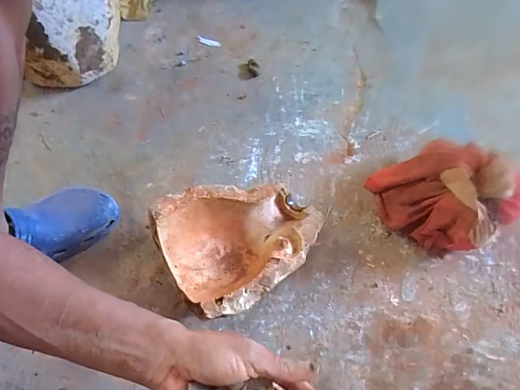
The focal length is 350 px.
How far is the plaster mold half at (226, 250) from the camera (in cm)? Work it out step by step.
Opposite edges: (150, 225), (322, 225)
True span ≈ 26.1 cm
Apparent span = 322 − 150 = 172 px
Distance from the camera = focal length × true span / apparent span = 350 × 26.1 / 172 = 53.1 cm
